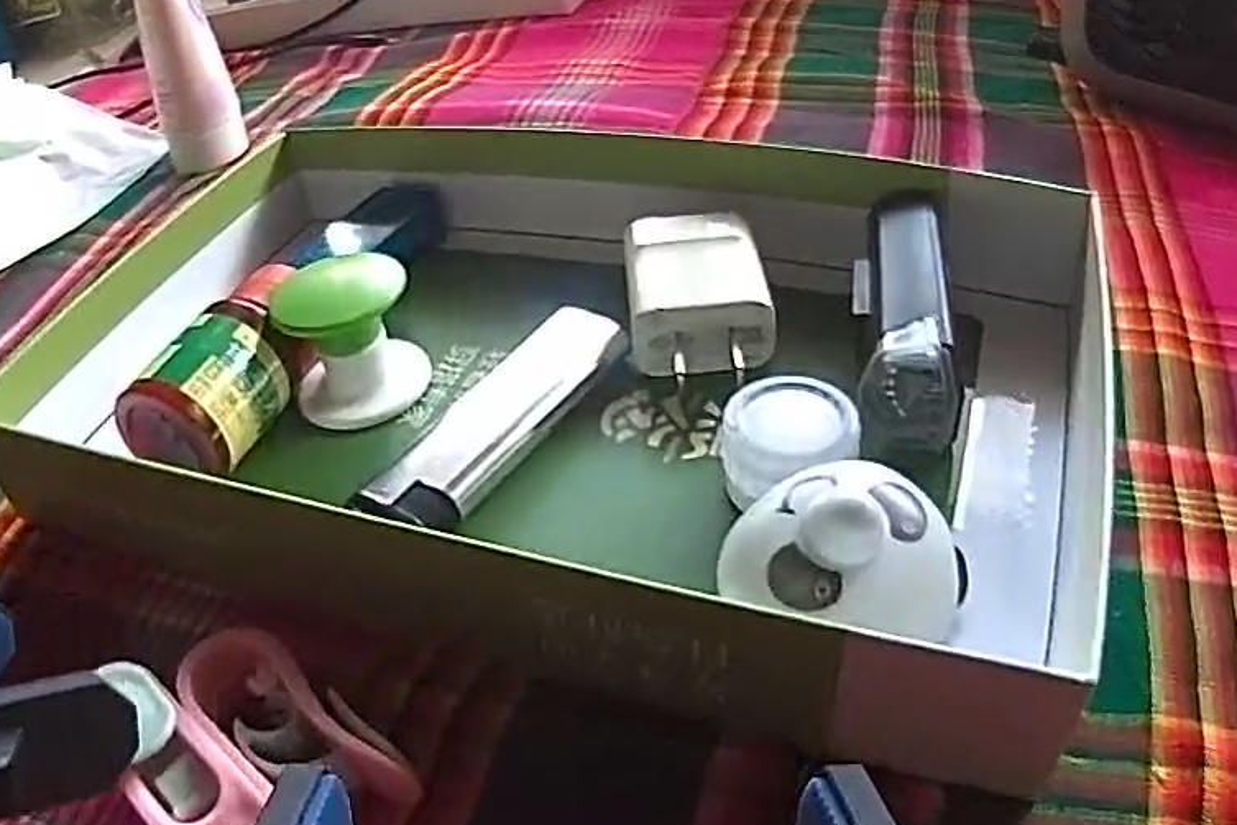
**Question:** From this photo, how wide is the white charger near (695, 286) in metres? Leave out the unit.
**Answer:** 0.032

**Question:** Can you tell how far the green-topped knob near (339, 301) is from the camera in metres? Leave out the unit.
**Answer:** 0.223

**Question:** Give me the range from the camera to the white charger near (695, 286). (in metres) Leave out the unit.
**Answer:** 0.226

